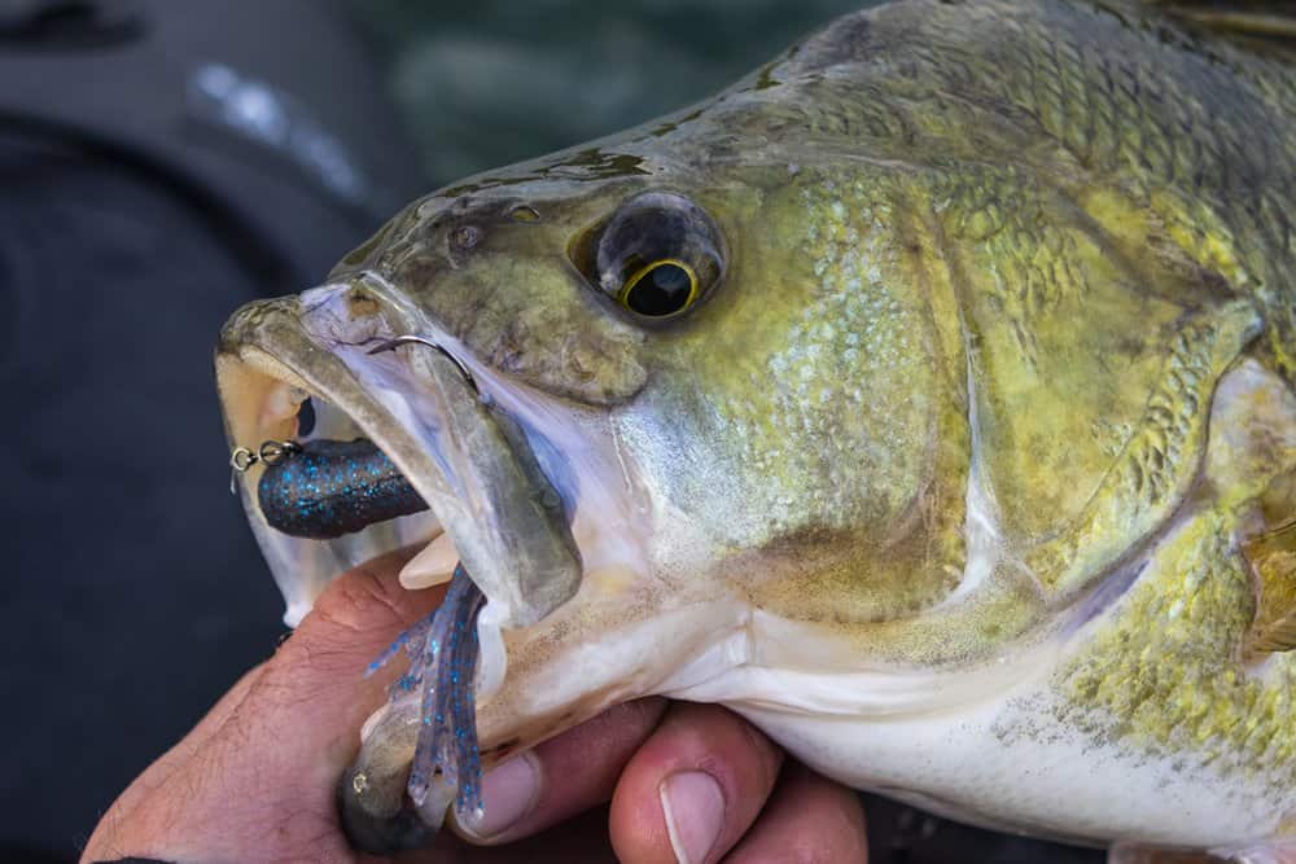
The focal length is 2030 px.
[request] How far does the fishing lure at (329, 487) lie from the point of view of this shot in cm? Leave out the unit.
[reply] 31.0
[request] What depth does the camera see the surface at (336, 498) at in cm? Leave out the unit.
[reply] 31.0
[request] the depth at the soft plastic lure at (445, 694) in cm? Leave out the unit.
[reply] 28.6
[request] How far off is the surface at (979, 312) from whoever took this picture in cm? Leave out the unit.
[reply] 30.9
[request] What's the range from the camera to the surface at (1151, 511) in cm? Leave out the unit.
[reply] 31.5
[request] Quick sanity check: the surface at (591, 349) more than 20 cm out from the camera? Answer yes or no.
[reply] Yes
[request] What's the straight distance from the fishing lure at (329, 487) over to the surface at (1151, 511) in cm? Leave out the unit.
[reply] 12.7
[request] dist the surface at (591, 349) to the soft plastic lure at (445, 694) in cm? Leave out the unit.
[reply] 5.3
